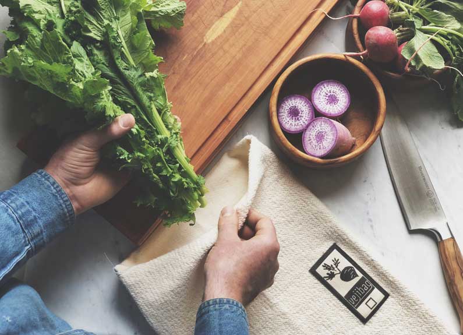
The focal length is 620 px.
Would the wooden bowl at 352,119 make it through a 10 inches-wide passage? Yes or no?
Yes.
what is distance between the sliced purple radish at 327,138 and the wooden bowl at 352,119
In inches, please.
2.8 inches or so.
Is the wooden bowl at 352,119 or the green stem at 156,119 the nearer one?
Should be the green stem.
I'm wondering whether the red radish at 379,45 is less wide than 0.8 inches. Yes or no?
No.
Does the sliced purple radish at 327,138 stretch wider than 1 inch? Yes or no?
Yes.
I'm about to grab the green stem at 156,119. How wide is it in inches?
About 0.6 inches, judging by the image.
